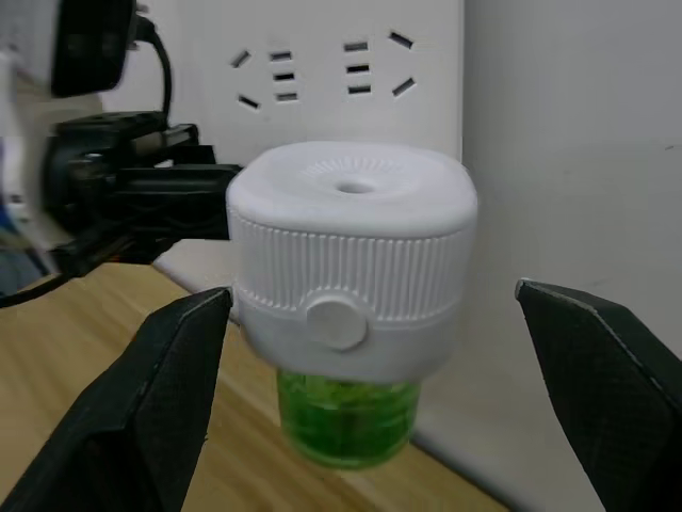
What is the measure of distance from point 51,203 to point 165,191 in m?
0.045

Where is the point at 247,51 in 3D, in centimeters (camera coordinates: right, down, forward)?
(-3.5, -7.6, 15.1)

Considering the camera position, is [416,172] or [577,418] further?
[416,172]

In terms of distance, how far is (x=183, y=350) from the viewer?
73 mm

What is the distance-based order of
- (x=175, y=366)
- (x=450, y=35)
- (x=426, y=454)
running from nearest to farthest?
(x=175, y=366) < (x=450, y=35) < (x=426, y=454)

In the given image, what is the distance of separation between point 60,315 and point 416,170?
51.3 centimetres

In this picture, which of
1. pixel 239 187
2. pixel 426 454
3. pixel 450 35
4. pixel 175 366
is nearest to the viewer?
pixel 175 366

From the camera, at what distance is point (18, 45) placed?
5.19 inches

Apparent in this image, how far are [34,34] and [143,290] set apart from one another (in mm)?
406

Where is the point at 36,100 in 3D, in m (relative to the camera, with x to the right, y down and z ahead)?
(-0.105, -0.054, 0.141)

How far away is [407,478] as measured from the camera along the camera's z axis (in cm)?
30.1

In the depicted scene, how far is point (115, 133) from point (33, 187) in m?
0.033

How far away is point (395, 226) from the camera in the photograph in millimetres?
78

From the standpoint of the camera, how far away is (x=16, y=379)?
412 mm

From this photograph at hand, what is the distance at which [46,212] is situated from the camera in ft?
0.472

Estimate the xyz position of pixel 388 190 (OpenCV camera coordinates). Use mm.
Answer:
(10, -15, 92)

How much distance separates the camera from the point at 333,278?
83 mm

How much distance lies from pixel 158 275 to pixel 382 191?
1.589 ft

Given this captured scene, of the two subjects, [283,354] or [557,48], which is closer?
[283,354]

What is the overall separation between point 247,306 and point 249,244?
1.6 cm

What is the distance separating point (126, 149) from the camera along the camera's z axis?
0.148 metres

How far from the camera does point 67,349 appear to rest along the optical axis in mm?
437

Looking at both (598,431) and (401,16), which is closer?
(598,431)
